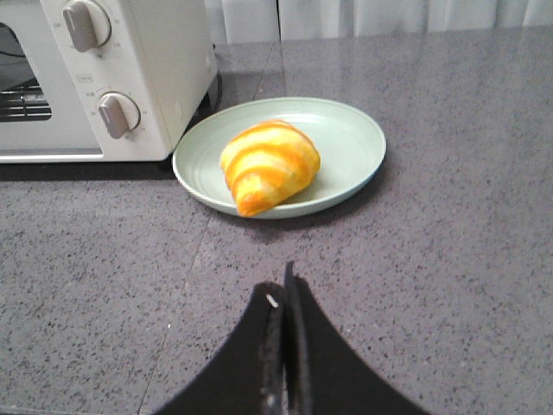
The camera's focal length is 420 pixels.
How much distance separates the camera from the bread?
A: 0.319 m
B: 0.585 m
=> A: 0.319 m
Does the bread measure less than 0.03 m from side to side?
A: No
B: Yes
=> A: No
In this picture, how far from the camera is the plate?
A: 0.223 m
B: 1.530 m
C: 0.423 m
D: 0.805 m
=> C: 0.423 m
